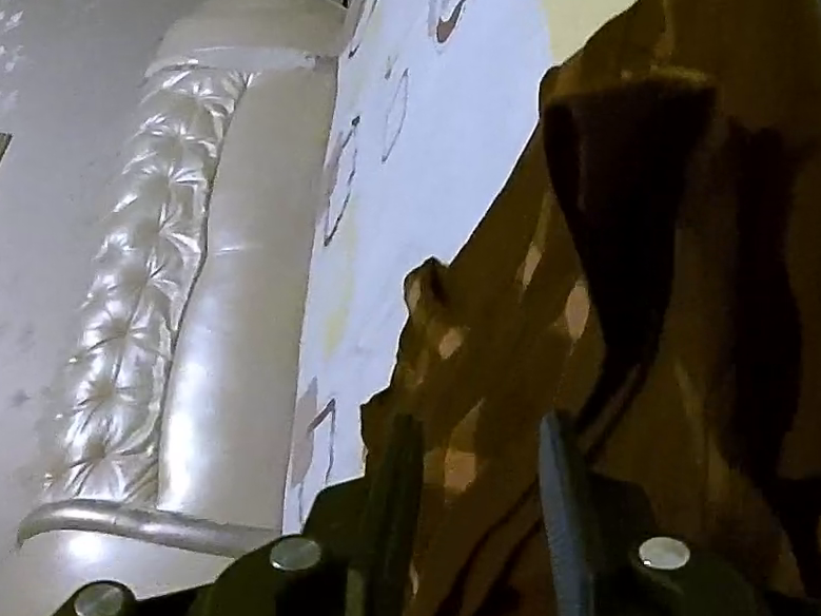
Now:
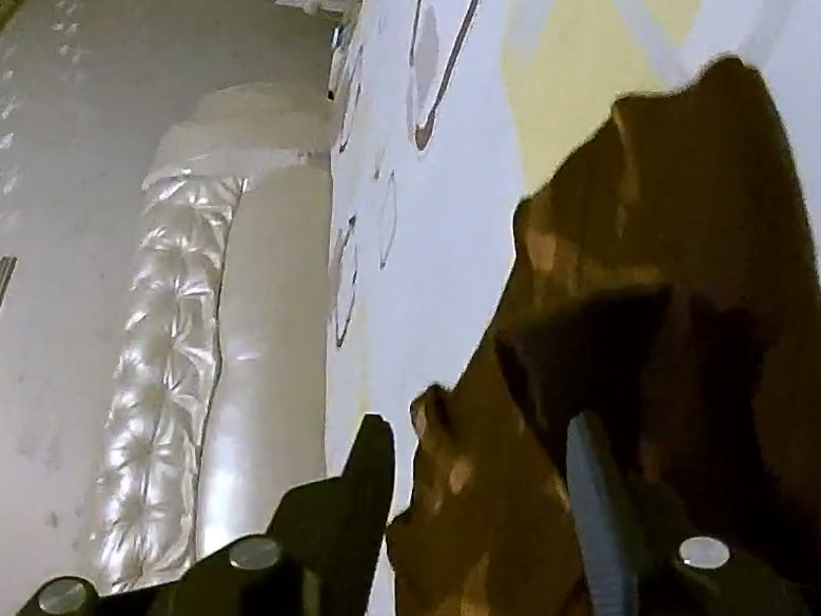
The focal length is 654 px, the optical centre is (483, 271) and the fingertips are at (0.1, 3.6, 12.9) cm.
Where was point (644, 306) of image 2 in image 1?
[691, 104]
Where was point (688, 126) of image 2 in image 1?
out of view
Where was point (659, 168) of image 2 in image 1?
[693, 34]
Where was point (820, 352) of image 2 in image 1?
out of view
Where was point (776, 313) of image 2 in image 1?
[805, 142]
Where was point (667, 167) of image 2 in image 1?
[701, 32]
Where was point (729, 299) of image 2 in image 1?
[760, 124]
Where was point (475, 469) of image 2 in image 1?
[469, 336]
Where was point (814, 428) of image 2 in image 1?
out of view
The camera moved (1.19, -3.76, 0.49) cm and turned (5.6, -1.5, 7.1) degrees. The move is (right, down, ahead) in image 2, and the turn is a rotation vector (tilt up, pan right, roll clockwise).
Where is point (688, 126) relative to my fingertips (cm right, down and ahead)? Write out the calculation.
Same point in image 1: out of view, so can't triangulate
Depth by eye ≈ 18.8 cm
Right of the camera ≈ 6.2 cm
Down from the camera ≈ -4.4 cm
From the fingertips = (right, down, depth) - fingertips = (6.2, -4.4, 18.8) - (0.1, 3.6, 12.9) = (6.1, -8.0, 5.9) cm
Would the fingertips close on that exact spot? no
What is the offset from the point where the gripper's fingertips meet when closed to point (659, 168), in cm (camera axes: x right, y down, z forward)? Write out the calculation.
Same point in image 1: (693, 34)
Lens distortion: too large to triangulate
Depth by eye ≈ 20.0 cm
Right of the camera ≈ 5.6 cm
Down from the camera ≈ -3.3 cm
From the fingertips = (right, down, depth) - fingertips = (5.6, -3.3, 20.0) - (0.1, 3.6, 12.9) = (5.5, -6.9, 7.1) cm
Would the fingertips close on that exact spot? no
